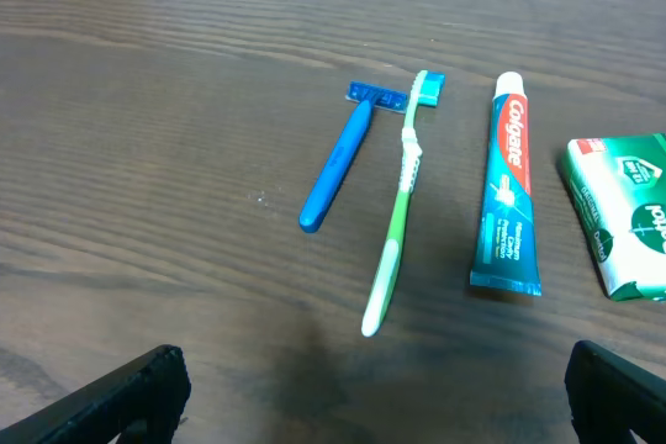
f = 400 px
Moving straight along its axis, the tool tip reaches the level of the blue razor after 20.3 centimetres.
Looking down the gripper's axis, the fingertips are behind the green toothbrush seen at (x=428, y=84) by 20.9 centimetres.
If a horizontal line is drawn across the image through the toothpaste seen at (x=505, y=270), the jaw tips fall below it.
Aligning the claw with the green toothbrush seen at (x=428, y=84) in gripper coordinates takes 4.2 centimetres to the right and 3.8 centimetres up.
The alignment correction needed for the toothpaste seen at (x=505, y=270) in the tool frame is 6.8 centimetres to the right and 3.5 centimetres down.
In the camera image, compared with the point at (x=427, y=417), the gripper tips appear higher.
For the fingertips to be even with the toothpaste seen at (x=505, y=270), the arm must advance 9.5 centimetres.
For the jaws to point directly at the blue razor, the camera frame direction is up.
